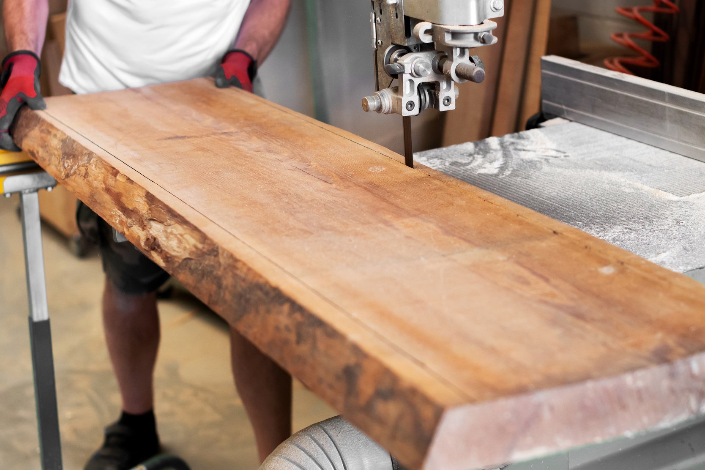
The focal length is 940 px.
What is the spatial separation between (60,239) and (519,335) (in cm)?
368

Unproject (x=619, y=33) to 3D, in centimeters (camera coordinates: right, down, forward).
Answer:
(77, -58, 269)

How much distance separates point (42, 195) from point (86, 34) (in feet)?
7.08

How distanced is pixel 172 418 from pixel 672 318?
2215 millimetres

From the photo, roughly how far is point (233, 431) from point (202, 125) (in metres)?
1.34

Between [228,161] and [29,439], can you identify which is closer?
[228,161]

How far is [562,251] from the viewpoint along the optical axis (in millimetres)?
1115

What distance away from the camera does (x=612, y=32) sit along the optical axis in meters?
2.76

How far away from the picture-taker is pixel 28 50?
207cm

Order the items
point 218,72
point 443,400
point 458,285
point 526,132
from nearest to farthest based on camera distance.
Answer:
point 443,400
point 458,285
point 526,132
point 218,72

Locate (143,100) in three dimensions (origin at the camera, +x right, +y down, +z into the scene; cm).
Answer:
(-44, -28, 199)

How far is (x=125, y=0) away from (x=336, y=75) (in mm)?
1169

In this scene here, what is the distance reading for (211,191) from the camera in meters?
1.37

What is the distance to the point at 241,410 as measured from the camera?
2937 mm

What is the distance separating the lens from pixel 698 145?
5.13ft

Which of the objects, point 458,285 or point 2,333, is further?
point 2,333

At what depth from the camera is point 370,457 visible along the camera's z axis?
1314 mm

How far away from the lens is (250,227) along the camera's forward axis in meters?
1.22

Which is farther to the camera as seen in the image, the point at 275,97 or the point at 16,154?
the point at 275,97

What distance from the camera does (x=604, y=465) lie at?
146 centimetres

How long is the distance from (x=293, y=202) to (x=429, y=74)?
259 mm

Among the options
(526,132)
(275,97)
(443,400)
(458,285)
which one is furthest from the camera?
(275,97)

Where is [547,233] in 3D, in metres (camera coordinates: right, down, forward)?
(0.25, 0.00, 1.17)
